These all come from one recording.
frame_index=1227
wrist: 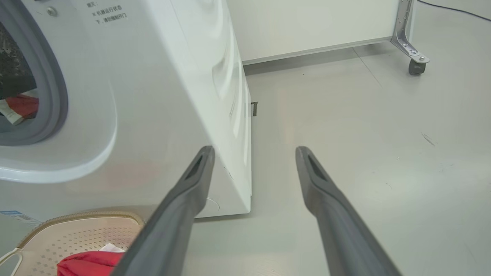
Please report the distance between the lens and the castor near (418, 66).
26.8 inches

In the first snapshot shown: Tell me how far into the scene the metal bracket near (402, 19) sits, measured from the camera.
28.7 inches

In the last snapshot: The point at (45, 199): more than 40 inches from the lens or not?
No

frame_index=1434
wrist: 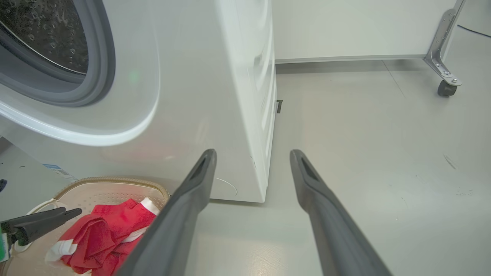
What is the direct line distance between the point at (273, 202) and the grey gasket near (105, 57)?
16.4 inches

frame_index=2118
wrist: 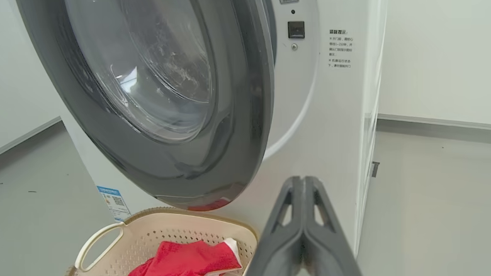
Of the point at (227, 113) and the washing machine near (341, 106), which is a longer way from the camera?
The washing machine near (341, 106)

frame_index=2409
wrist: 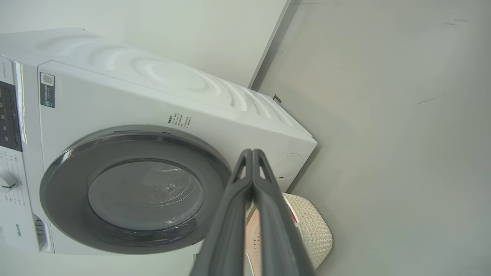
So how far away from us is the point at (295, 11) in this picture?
34.8 inches

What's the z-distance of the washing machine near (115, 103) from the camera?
14.9 inches

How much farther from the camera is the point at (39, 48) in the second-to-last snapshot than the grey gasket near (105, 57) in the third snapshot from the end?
12.3 inches

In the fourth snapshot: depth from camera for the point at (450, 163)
13.2 inches

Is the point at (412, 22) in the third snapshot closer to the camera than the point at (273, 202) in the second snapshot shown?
No

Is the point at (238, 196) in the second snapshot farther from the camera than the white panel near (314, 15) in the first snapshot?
No

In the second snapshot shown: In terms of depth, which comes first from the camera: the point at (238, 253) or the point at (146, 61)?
The point at (146, 61)

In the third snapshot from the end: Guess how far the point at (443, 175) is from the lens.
17.4 inches

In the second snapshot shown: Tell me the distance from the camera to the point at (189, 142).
12.0 inches

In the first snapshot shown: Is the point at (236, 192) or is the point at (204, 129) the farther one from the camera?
The point at (236, 192)

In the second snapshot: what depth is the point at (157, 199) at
15.1 inches

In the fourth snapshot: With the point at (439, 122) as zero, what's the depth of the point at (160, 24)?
17.3 inches

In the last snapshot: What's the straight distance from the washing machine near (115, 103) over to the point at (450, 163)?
26.0 inches

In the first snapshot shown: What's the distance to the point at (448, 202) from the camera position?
15.7 inches

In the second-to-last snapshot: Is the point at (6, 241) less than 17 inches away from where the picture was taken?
No

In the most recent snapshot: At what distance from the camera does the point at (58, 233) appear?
19.2 inches

